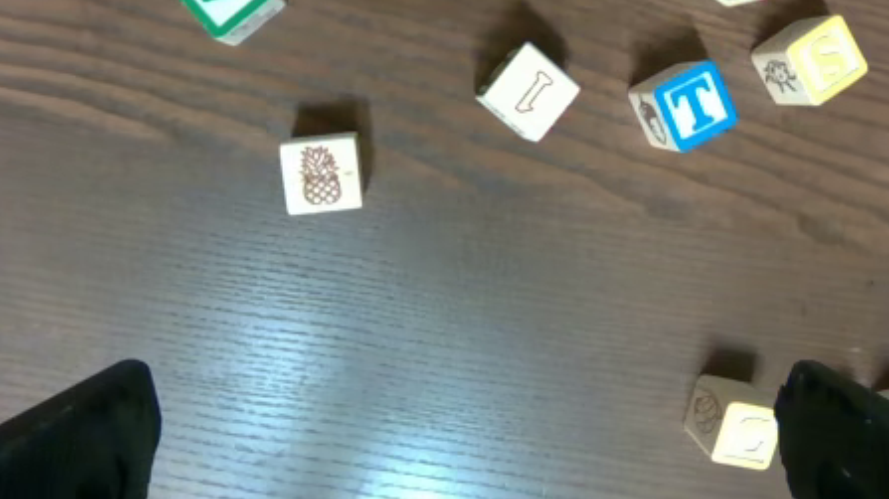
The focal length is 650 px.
If the photo is cropped starting at the lower edge, would the pineapple block @ (323, 156) be removed before the yellow block @ (830, 64)?
=> Yes
Hooking the yellow block @ (830, 64) and towing it rightward across the picture would take it which way, away from the centre or toward the centre?
=> Away from the centre
If the arm jogs its gripper a bit to the right in the camera image, does that move it away from or toward the yellow block @ (830, 64)?
=> Toward
